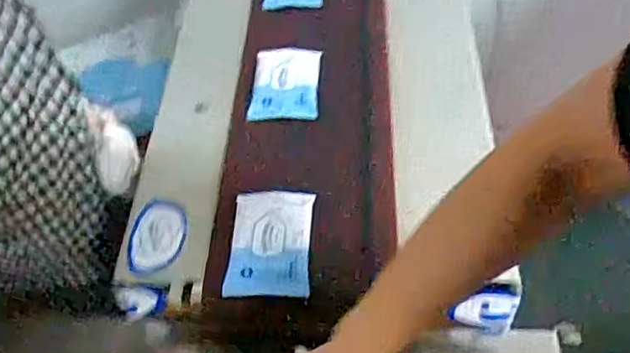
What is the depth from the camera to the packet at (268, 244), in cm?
65.8
